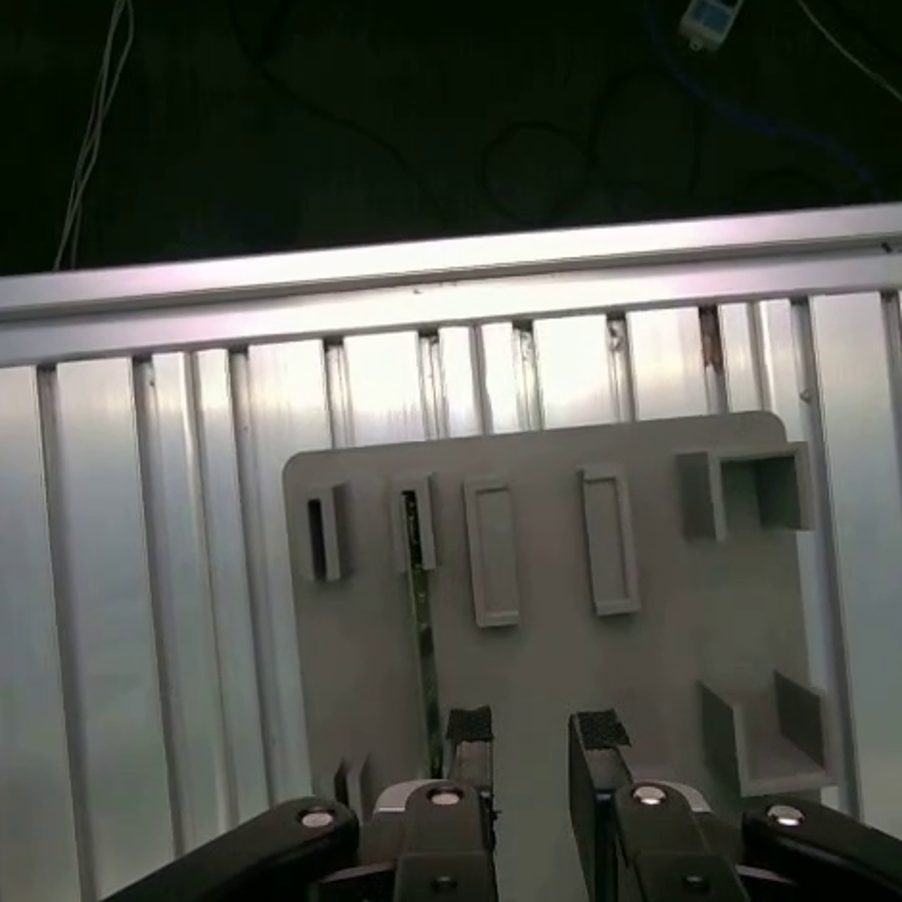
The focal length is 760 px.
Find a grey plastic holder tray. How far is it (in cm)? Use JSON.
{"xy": [613, 565], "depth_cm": 30.2}
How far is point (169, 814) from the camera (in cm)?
31.1
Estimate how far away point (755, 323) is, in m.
0.325
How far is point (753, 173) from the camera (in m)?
1.165
